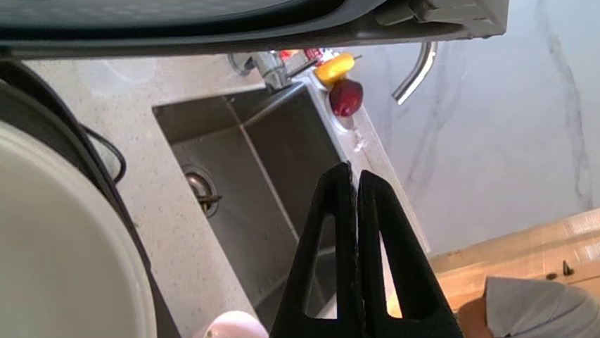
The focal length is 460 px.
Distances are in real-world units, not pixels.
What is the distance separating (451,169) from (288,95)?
427 millimetres

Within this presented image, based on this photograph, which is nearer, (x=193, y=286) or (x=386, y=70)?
(x=193, y=286)

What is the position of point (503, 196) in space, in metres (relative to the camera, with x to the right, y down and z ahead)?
(0.477, 0.064, 1.063)

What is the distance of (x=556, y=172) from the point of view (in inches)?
39.61

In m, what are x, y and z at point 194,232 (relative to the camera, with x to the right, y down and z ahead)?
(-0.132, 0.080, 0.572)

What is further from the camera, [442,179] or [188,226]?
[442,179]

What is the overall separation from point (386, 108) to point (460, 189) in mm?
264

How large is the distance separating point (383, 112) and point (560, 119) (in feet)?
1.268

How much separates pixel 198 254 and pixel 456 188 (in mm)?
742

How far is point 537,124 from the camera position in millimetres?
1003

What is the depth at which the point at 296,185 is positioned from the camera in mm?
1112

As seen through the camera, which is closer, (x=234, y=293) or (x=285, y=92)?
(x=234, y=293)

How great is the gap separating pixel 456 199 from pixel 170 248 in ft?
2.576

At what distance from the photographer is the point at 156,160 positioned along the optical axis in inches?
22.51

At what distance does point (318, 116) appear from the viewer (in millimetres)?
1066

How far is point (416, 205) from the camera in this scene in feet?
3.766

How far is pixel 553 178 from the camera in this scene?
101.0 centimetres

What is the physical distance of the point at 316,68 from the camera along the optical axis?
1068 mm

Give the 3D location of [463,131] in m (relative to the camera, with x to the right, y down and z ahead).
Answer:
(0.378, -0.086, 1.067)

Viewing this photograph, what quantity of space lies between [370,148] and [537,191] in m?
0.396

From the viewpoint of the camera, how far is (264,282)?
37.22 inches
